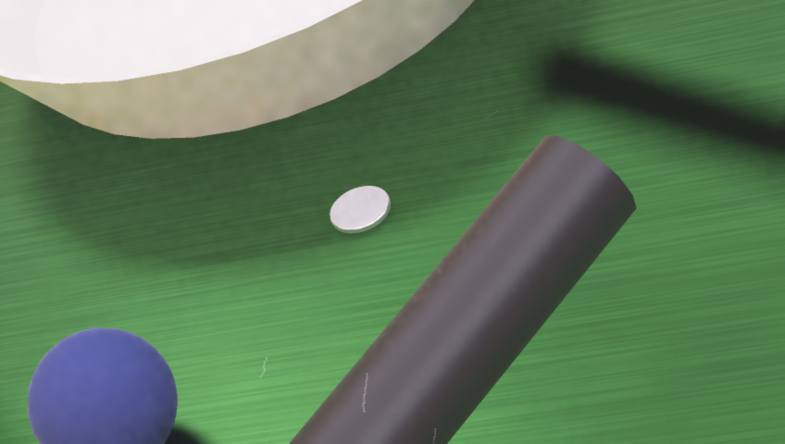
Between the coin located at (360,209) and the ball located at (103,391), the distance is 10.9 cm.
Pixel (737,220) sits 45.4 cm from the camera.
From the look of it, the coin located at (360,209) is 50.2 cm from the camera.
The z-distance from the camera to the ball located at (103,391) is 42.8 cm.
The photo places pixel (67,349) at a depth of 43.7 cm.
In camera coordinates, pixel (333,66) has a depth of 53.2 cm.
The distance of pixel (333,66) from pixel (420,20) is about 3.3 cm.
